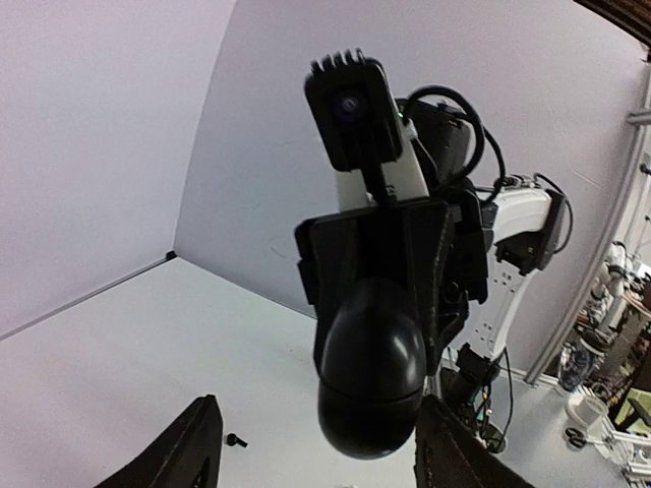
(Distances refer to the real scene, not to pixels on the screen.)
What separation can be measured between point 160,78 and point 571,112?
0.906m

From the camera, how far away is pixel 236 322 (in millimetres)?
712

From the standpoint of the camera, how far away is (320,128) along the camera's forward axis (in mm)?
155

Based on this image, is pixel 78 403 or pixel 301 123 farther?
pixel 301 123

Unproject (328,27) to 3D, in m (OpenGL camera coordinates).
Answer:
(0.029, 0.487, -0.701)

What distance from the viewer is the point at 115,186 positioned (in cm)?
62.1

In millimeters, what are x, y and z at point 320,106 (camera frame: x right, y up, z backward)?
(2, 59, -148)

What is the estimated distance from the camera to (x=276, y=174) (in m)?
0.815

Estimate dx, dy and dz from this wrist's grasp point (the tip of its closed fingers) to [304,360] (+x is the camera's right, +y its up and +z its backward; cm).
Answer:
(-2.1, -19.0, -56.7)

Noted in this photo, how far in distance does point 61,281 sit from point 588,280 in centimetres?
116.1

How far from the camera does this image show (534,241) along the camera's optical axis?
0.438 metres

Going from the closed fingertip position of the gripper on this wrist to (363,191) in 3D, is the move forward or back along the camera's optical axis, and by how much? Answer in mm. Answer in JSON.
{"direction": "forward", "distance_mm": 83}

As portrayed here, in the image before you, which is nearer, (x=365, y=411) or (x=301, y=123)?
(x=365, y=411)

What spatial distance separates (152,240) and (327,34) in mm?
664

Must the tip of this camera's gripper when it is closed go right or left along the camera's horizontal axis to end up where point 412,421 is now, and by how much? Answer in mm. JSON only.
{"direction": "right", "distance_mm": 26}

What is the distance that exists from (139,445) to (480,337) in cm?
57.0

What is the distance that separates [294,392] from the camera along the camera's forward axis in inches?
22.16

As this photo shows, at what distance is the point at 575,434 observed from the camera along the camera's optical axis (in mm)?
555

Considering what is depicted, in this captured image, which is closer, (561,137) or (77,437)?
(77,437)

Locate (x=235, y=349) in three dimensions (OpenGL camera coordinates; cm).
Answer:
(-15.2, -21.2, -62.7)

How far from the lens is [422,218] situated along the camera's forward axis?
149mm

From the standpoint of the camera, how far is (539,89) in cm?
61.3

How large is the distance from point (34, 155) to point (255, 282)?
61.6 centimetres

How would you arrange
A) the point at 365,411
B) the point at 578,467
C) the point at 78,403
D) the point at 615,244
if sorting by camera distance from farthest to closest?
the point at 615,244 → the point at 578,467 → the point at 78,403 → the point at 365,411

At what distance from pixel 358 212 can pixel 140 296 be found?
25.93 inches

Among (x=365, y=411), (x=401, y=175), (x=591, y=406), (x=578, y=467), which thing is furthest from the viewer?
(x=591, y=406)

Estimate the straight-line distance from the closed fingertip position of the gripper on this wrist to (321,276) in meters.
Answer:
0.062
